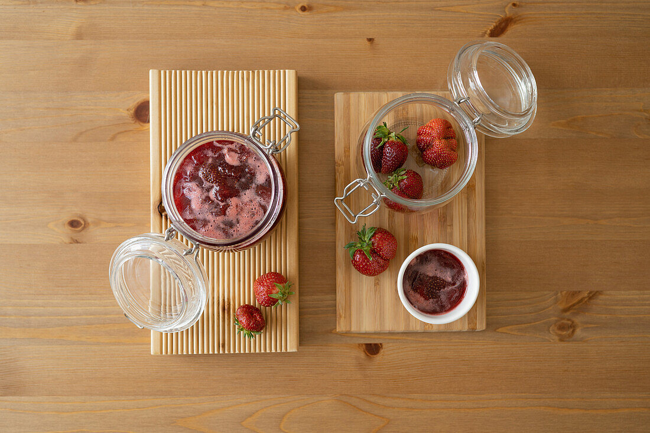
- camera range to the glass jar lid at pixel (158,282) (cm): 53
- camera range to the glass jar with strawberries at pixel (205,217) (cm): 49
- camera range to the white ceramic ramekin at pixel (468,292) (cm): 55
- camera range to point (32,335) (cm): 58
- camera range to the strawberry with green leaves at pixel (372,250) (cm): 55
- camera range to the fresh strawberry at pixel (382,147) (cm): 53
